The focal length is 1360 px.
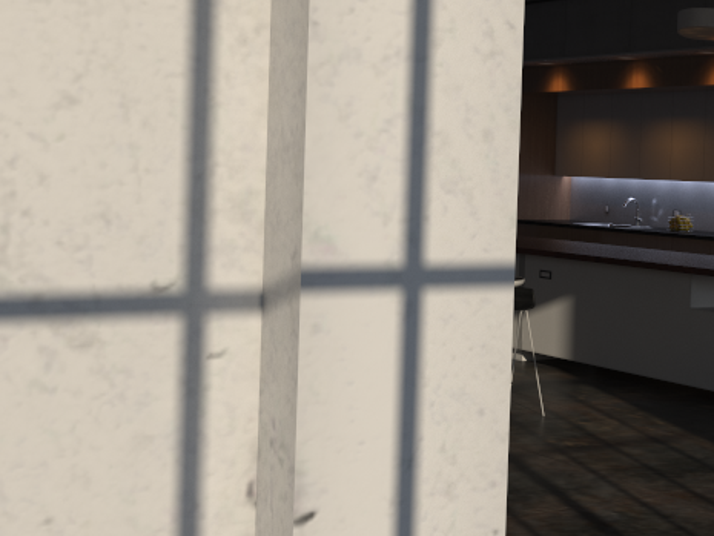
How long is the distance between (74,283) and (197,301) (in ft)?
0.64

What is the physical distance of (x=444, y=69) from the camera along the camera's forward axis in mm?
2224

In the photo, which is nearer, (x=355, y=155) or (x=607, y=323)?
(x=355, y=155)

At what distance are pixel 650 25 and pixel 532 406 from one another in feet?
15.0

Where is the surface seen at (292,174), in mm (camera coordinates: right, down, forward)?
(-98, -146, 2155)

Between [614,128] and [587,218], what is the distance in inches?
49.2

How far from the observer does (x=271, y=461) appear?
2227 millimetres

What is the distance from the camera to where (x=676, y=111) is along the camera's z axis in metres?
13.3

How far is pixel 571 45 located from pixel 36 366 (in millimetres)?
11586

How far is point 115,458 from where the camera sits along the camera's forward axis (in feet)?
7.08

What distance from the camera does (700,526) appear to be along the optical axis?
6.07m

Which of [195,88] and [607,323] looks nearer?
[195,88]

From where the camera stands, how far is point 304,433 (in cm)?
216

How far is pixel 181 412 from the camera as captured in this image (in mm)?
2202

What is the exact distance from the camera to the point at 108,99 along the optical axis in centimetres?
211

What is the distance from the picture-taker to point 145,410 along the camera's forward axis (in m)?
2.17

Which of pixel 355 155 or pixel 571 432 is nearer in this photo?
pixel 355 155

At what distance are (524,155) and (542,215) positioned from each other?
0.72 m

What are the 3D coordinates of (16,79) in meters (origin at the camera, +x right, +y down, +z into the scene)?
(-0.48, -0.27, 2.04)

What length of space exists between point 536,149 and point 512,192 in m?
12.8

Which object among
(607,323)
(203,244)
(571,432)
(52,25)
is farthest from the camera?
(607,323)

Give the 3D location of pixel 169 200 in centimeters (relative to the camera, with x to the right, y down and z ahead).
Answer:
(-28, -11, 216)

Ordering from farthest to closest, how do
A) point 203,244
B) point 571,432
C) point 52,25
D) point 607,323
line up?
point 607,323 > point 571,432 > point 203,244 > point 52,25
